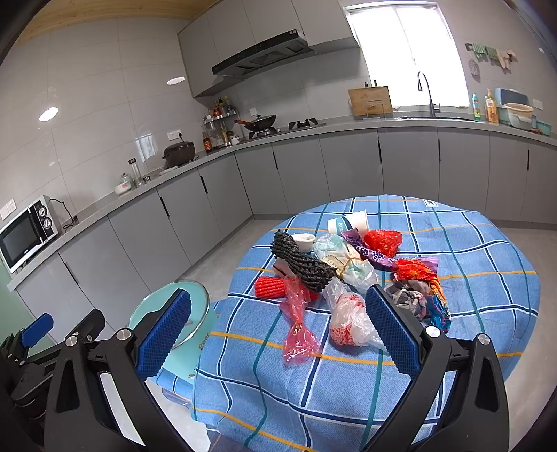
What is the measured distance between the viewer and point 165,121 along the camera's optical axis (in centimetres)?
174.5

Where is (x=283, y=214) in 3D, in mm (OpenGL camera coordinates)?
(67, 128, -1953)

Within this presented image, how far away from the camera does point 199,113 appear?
207.4 centimetres

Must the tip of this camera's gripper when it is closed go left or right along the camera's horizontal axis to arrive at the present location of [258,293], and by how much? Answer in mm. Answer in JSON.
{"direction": "left", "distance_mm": 31}

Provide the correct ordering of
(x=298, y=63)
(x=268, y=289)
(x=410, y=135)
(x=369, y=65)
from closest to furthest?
(x=268, y=289) < (x=410, y=135) < (x=369, y=65) < (x=298, y=63)

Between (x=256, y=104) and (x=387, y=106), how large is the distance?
1356 millimetres

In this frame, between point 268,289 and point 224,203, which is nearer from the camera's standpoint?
point 268,289

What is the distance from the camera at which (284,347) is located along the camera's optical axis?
0.226m

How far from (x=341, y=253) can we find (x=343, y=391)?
229mm

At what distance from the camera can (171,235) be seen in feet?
4.488

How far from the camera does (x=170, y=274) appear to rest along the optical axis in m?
1.371

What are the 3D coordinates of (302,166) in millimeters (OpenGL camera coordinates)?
(205, 478, -1610)

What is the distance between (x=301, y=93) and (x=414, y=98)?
1065 millimetres

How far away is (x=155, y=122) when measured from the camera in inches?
64.95

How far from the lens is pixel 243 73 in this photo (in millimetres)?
1806

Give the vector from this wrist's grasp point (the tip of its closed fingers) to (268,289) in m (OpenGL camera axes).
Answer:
(-0.014, -0.065, -0.216)

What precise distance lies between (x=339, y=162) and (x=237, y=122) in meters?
0.897

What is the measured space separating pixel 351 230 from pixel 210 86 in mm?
2190

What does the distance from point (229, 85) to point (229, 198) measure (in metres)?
1.322

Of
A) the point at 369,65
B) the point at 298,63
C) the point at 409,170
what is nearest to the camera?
the point at 409,170

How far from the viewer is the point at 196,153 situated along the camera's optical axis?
2113 mm

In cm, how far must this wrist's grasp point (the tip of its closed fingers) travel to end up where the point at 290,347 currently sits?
14.0

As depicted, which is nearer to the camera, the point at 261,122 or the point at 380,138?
the point at 380,138

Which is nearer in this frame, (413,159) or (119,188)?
(413,159)

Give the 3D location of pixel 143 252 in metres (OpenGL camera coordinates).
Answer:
(-0.844, -0.153, -1.186)

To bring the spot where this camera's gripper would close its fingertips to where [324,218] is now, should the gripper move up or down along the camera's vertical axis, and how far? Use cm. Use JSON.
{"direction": "up", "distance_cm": 6.1}

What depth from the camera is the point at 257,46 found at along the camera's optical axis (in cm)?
125.7
